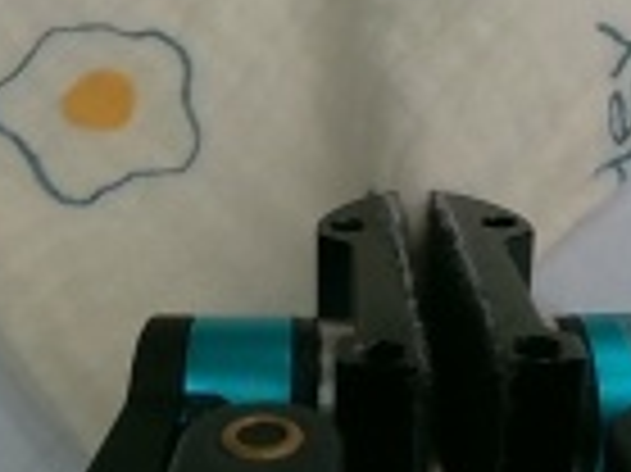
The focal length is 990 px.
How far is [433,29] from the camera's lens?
5.35 inches

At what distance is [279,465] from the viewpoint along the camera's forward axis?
0.212 feet

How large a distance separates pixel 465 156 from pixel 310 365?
0.053 meters

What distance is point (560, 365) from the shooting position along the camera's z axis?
0.072 m

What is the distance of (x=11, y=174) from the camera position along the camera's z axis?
127mm

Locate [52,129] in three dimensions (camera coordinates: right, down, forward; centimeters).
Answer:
(-3.5, -1.4, 13.0)

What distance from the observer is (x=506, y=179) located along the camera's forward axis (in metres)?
0.125

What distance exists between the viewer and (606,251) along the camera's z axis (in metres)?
0.120

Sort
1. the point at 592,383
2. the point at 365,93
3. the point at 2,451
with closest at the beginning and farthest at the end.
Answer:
the point at 592,383 < the point at 2,451 < the point at 365,93

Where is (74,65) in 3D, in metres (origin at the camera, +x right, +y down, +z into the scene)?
(-0.033, -0.023, 0.135)

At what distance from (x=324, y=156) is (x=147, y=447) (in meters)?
0.060

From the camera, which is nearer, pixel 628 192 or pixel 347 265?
pixel 347 265

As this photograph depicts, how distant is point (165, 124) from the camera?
0.427ft

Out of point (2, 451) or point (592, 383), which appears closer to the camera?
point (592, 383)

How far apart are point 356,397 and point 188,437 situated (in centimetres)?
1.3

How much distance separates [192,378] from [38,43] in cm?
7.4

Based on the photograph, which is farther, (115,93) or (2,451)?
(115,93)

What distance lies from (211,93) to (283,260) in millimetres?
27

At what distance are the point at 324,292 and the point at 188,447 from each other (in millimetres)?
32

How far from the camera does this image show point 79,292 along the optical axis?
0.119 metres

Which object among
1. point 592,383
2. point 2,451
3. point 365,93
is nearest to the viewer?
point 592,383

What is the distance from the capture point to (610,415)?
0.076 m

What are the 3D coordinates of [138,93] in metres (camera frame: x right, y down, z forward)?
(-0.024, -0.019, 0.132)
